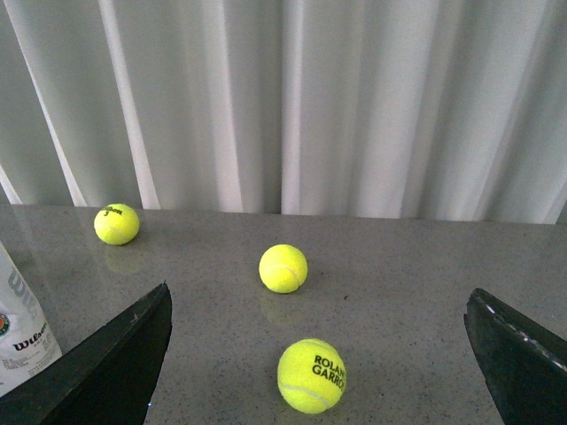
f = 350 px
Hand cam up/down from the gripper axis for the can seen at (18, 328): down
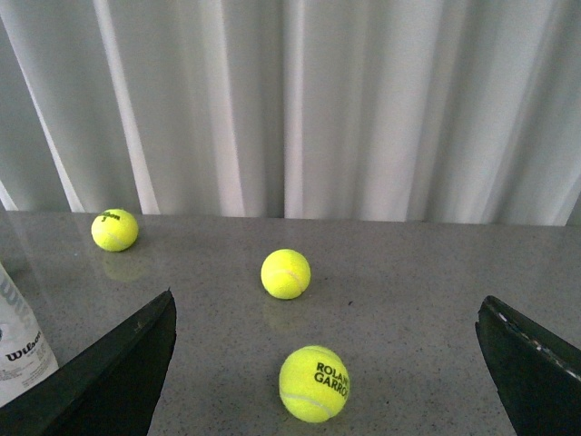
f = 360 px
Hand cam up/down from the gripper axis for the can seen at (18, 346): down
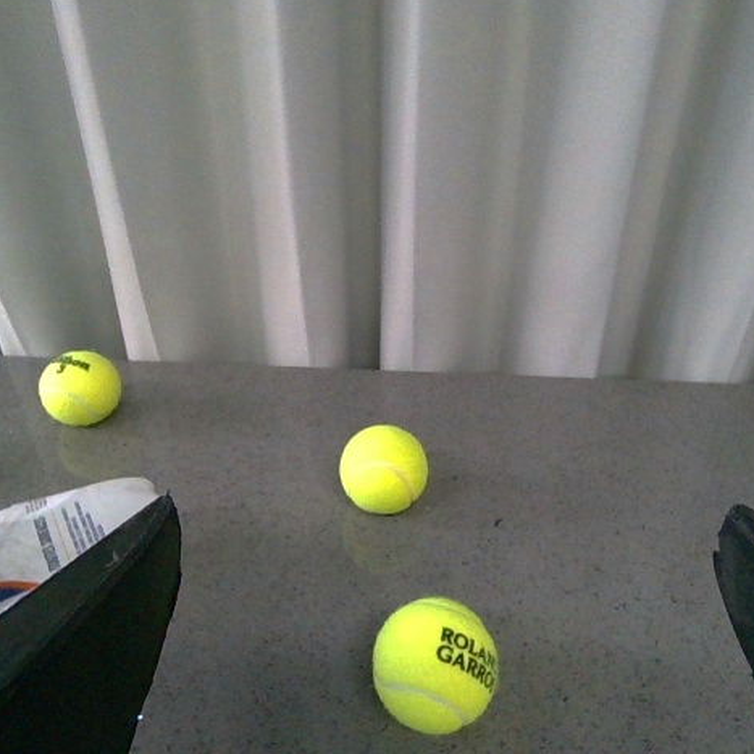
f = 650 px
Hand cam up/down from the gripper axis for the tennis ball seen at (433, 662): down
